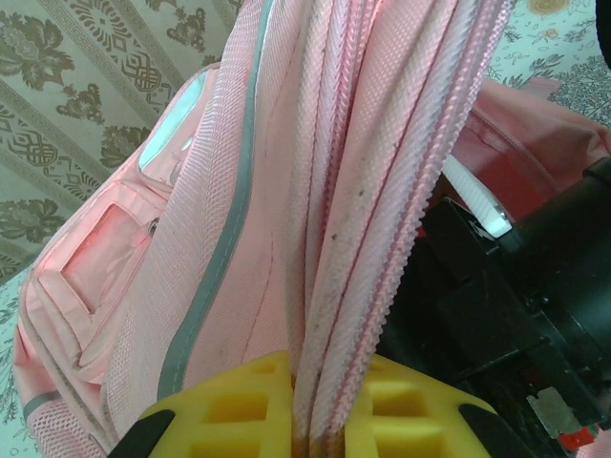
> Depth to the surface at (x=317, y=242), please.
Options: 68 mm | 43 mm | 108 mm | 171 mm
68 mm
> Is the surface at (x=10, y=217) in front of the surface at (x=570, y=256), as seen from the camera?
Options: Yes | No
No
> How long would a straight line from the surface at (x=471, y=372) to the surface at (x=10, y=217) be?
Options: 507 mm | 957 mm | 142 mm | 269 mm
507 mm
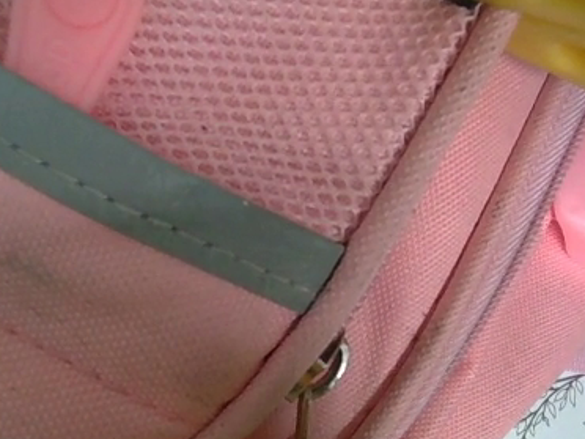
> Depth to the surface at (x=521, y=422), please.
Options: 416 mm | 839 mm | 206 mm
206 mm
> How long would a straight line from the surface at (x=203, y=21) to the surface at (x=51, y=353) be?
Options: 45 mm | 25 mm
45 mm
